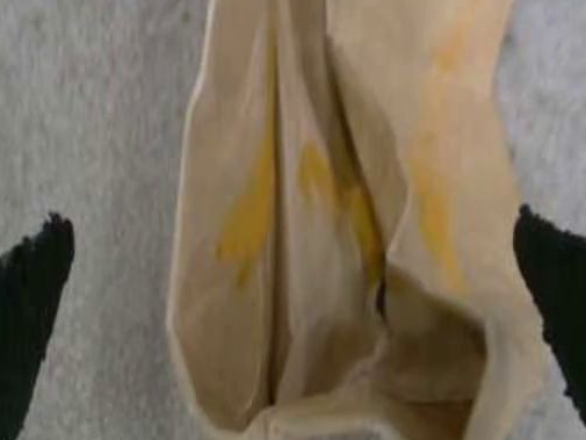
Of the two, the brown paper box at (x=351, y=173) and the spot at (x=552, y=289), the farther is the brown paper box at (x=351, y=173).
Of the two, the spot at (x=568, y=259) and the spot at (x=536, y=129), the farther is the spot at (x=536, y=129).
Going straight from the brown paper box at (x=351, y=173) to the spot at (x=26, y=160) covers 0.103 m.
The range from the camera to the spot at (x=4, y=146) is 0.173 m.
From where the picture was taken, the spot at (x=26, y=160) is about 0.173 m away.
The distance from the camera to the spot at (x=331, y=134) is 0.177 m.
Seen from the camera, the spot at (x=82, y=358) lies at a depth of 0.165 m.
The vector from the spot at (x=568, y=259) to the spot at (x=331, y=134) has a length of 0.080 m.
